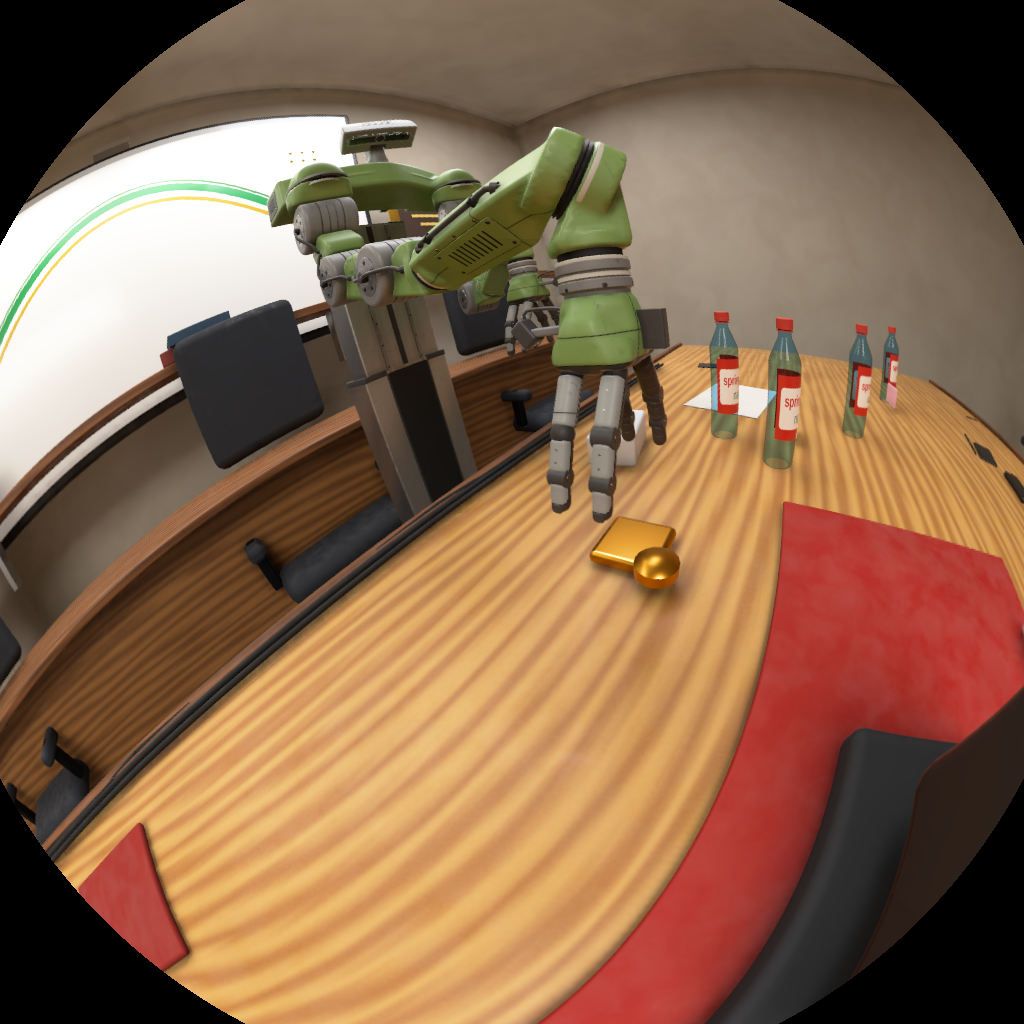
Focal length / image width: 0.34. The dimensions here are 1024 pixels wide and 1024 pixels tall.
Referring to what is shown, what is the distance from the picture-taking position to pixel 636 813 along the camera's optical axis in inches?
6.85

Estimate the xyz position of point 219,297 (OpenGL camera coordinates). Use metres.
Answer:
(-1.225, 0.898, -0.887)

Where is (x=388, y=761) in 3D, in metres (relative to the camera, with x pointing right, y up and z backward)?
(-0.112, -0.226, -0.245)

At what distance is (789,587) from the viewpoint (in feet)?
0.934

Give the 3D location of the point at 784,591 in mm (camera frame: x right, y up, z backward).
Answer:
(289, -84, -283)

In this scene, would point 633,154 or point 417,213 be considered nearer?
point 417,213

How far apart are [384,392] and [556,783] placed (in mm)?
873

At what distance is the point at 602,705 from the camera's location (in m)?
0.262

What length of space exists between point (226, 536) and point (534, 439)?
3.045 feet

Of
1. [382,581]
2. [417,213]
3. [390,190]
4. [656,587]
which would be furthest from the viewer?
[417,213]

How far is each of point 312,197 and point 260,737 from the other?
86.3cm

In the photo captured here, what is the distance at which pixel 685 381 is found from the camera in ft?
3.349

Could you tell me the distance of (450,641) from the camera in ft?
1.184

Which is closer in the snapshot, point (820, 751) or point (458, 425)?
point (820, 751)

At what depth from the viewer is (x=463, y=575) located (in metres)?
0.452

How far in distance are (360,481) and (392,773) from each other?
104.3 cm

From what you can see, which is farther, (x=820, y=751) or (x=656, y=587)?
(x=656, y=587)

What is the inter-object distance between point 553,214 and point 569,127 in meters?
3.643

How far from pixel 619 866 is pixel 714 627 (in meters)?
0.237

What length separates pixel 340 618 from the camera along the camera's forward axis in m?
0.424

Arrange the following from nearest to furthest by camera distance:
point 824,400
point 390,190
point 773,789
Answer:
point 773,789, point 390,190, point 824,400

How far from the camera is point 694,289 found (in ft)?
7.188

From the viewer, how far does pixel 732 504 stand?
1.454 ft
